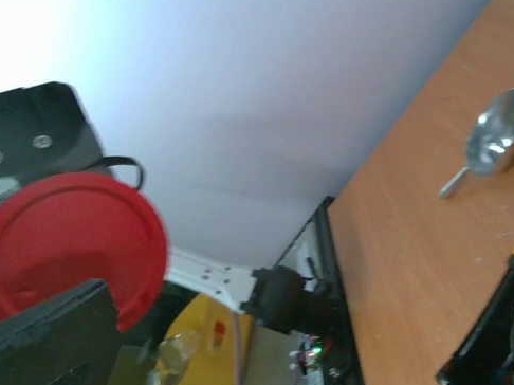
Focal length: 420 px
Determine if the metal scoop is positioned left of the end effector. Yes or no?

no

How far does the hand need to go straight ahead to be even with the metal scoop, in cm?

roughly 38.0 cm

